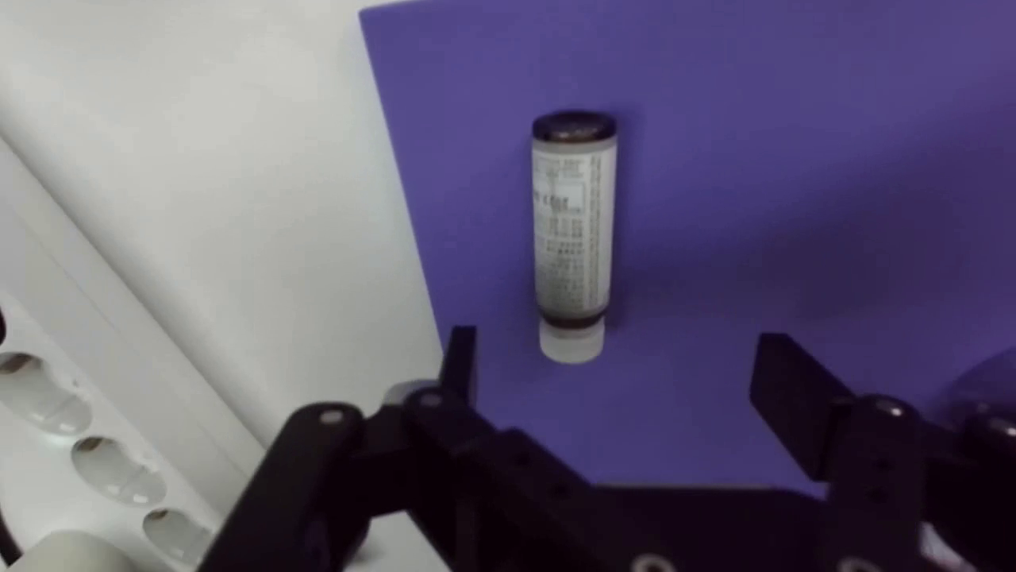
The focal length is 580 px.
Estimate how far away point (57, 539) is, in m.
0.34
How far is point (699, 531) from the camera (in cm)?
8.6
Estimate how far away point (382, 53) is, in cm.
17.4
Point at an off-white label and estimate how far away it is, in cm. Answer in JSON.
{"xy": [564, 239], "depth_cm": 17.3}
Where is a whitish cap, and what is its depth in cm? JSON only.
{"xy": [571, 344], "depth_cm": 19.4}
